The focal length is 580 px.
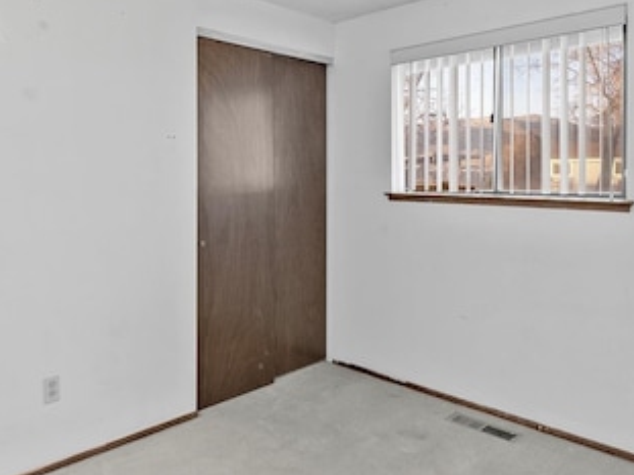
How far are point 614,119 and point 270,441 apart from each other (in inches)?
87.6

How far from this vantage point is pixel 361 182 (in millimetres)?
3857

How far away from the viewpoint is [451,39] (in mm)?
3367

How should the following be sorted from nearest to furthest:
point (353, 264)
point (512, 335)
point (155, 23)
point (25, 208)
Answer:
point (25, 208) → point (155, 23) → point (512, 335) → point (353, 264)

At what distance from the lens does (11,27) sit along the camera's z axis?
7.10ft

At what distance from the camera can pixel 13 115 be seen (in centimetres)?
221

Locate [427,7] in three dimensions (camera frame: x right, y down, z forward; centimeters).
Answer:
(62, -136, 345)

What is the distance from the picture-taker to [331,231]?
4.05 metres

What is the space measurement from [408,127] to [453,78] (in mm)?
401

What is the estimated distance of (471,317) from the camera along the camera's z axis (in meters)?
3.46

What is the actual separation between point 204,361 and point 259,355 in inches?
18.1

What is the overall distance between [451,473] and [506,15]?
2.26 meters

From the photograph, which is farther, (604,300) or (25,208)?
(604,300)

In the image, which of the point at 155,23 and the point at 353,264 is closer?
the point at 155,23

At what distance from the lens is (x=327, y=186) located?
13.2ft

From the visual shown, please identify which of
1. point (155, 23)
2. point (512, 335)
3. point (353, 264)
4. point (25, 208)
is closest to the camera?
point (25, 208)

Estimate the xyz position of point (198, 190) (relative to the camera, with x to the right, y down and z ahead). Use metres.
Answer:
(-0.66, -0.26, 3.13)

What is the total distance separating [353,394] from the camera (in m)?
3.58

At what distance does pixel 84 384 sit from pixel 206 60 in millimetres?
1798

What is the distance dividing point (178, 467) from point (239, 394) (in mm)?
909

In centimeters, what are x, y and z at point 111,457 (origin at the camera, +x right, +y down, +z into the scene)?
(-95, 99, 262)

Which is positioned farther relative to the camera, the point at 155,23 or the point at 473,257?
the point at 473,257

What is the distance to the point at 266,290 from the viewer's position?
12.0 feet
